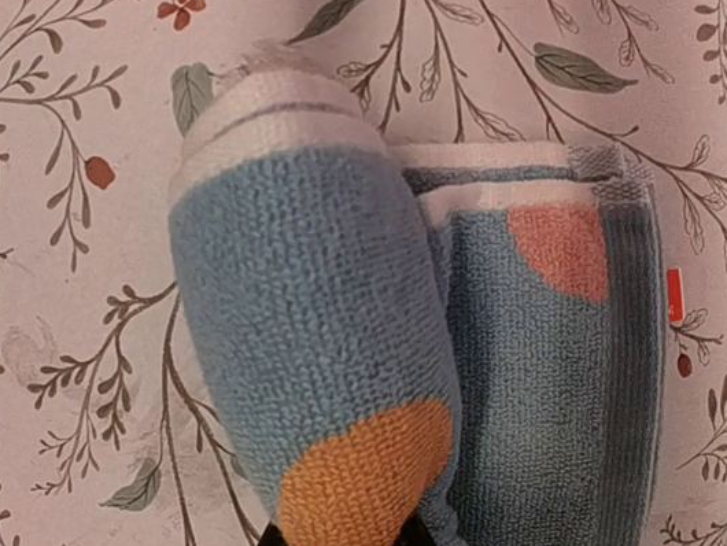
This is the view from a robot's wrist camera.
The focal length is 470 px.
From the camera, how far is the surface at (7, 434)?
Answer:
Somewhere near 4.5 inches.
Tell me if the surface at (664, 222) is beyond 10 inches from the camera.
Answer:
no
Taking 10 inches as the threshold, is the surface at (606, 257) beyond it from the camera?
Answer:
no
